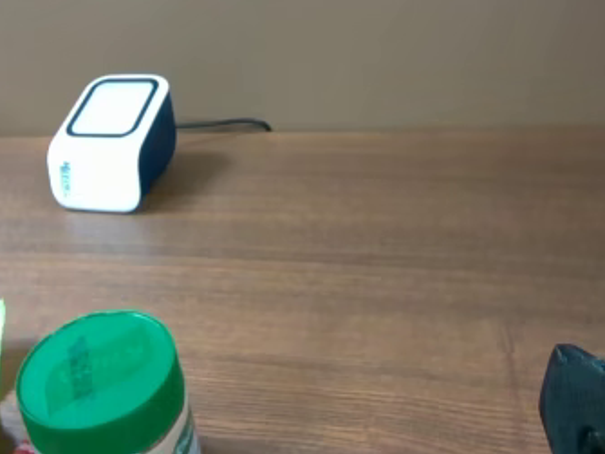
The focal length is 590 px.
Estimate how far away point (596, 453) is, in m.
0.081
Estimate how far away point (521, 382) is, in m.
0.313
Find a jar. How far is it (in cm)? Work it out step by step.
Pixel: (103, 400)
Edge pixels: (25, 425), (185, 389)
Size in pixels = √((185 − 25)² + (425 − 389)²) = 164 px
True size ≈ 6.1 cm
Depth = focal length × true size ÷ size in pixels = 590 × 6.1 ÷ 164 = 21.9 cm
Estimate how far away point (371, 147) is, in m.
0.593
